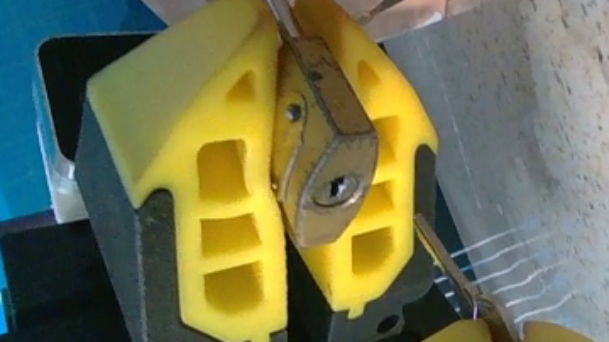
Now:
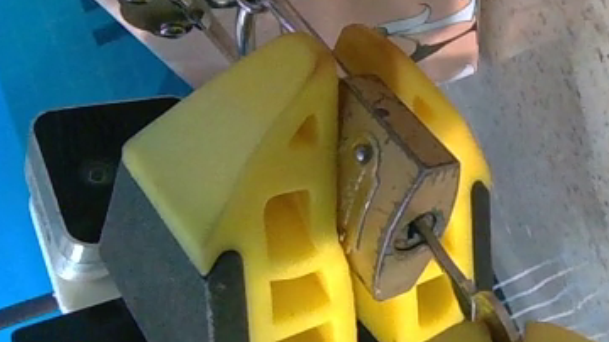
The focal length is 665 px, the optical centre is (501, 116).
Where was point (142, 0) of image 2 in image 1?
moved
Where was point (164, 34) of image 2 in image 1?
moved
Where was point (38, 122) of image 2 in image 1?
moved
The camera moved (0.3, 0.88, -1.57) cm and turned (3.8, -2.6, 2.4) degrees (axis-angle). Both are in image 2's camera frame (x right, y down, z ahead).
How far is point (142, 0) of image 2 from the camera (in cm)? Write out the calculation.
In image 1: it moved, so can't triangulate
Depth ≈ 13.7 cm
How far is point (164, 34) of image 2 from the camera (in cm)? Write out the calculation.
In image 1: it moved, so can't triangulate
Depth ≈ 14.5 cm
